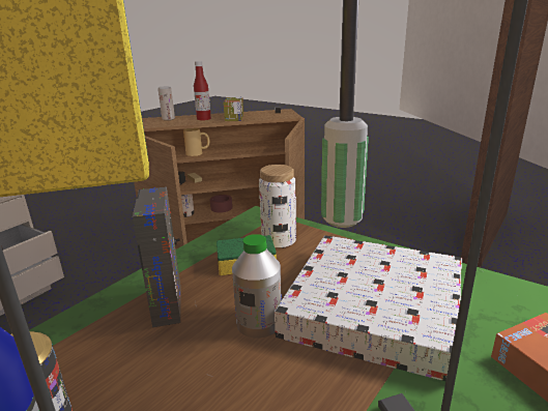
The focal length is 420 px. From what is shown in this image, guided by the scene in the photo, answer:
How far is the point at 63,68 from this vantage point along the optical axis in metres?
0.182

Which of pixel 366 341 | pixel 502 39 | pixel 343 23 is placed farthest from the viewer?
pixel 502 39

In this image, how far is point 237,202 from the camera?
6.680ft

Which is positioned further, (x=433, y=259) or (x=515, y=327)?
(x=433, y=259)

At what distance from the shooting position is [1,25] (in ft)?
0.559

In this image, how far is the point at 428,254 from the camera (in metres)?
0.669

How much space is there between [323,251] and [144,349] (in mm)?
303

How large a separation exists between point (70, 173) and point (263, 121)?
1590mm

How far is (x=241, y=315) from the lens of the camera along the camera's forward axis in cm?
56.6

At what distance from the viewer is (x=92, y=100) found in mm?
189

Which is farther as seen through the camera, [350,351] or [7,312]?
[350,351]

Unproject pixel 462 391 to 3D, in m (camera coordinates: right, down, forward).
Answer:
(0.217, 0.214, 0.477)

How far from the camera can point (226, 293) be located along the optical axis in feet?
2.191

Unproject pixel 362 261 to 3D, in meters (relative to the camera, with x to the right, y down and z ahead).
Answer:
(0.138, 0.088, 0.656)

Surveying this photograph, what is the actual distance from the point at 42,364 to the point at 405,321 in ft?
1.294

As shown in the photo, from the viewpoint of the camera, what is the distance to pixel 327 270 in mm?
635

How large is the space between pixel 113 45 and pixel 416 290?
515 mm
